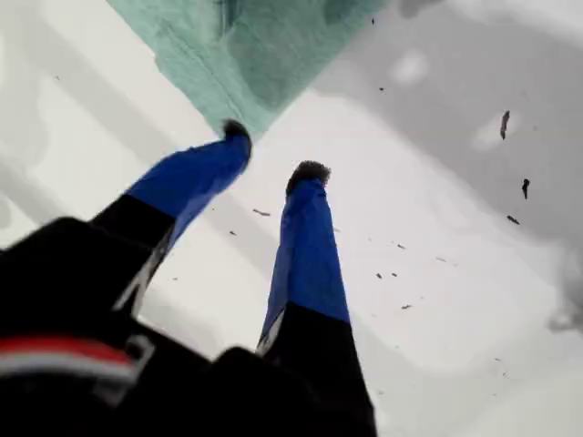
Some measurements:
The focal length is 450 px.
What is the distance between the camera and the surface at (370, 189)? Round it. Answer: The surface at (370, 189) has a depth from the camera of 0.22 m.
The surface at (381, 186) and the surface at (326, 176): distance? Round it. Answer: The real-world distance between the surface at (381, 186) and the surface at (326, 176) is approximately 0.03 m.
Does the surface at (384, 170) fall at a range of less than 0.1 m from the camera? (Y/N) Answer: N
